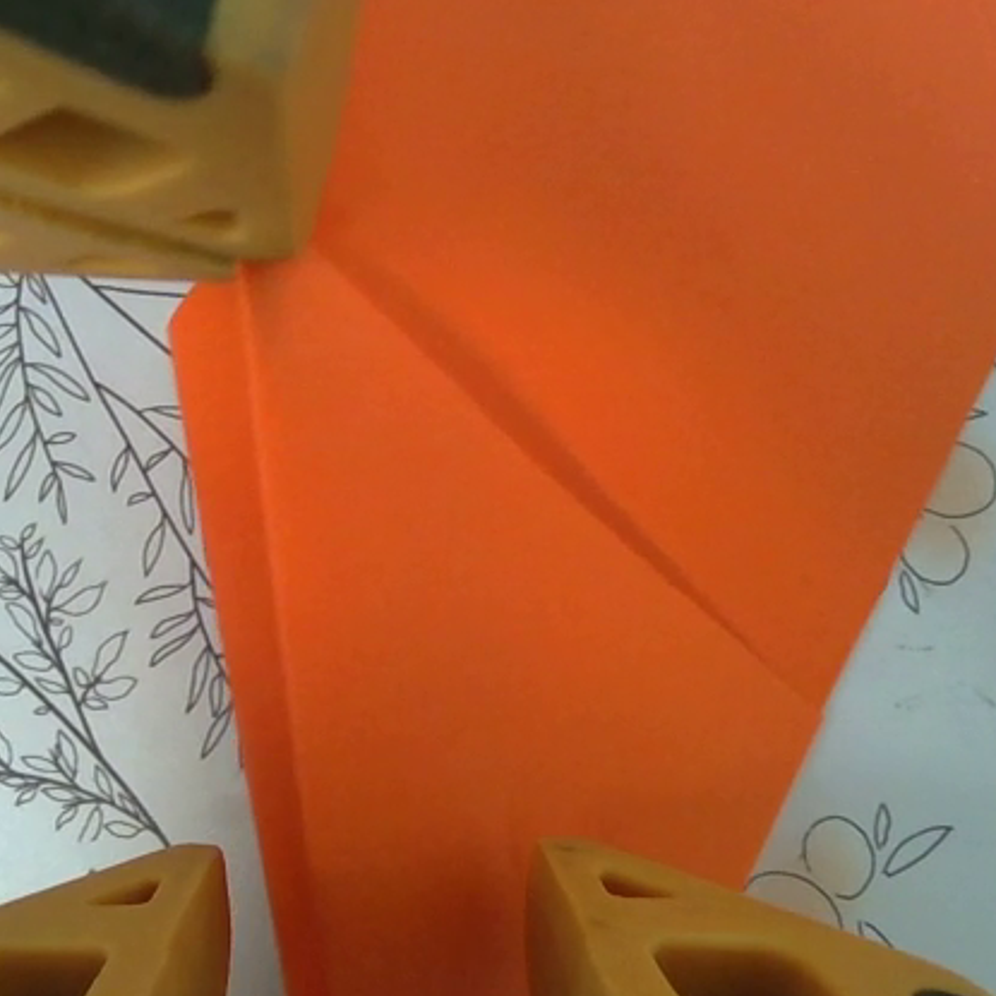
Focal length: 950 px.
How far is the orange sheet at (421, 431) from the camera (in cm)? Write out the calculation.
Actual size ≈ 9.7 cm
Edges: (181, 314), (850, 639)
Size in the image = √((850 - 181)² + (639 - 314)²) = 744 px
Distance from the camera = focal length × actual size / size in the image = 950 × 9.7 / 744 = 12.4 cm
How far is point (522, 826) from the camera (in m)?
0.11
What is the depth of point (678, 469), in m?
0.12
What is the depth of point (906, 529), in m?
0.12
